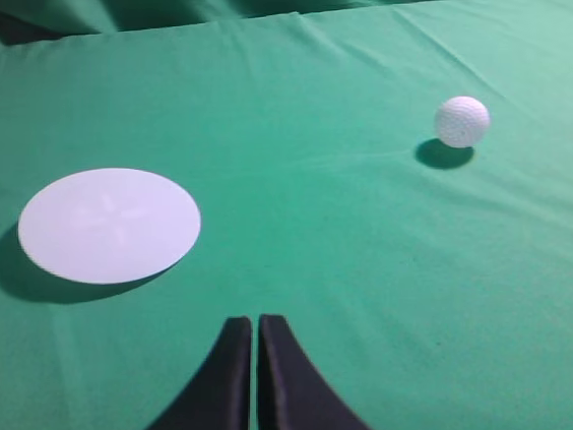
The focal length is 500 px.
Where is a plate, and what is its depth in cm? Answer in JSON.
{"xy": [111, 225], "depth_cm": 33.8}
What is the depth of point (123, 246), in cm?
32.4
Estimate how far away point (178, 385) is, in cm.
25.1
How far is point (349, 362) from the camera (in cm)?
25.7
